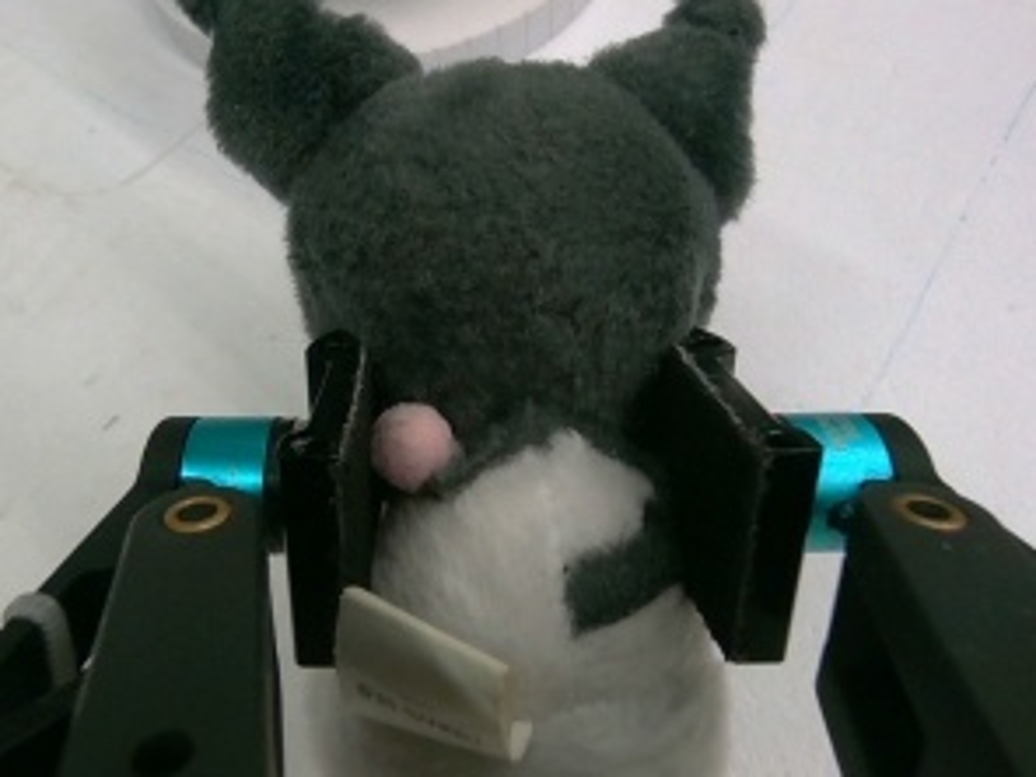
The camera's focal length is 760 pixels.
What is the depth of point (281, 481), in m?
0.07
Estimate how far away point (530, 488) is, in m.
0.07
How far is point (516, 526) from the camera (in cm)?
7.4
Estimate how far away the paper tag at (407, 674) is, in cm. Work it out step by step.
Actual size: about 2.1 cm
Endpoints: (337, 639), (531, 736)
Size in the image = sqrt((531 - 337)^2 + (736 - 639)^2) = 217 px
Distance from the camera = focal length * actual size / size in the image = 760 * 2.1 / 217 = 7.4 cm
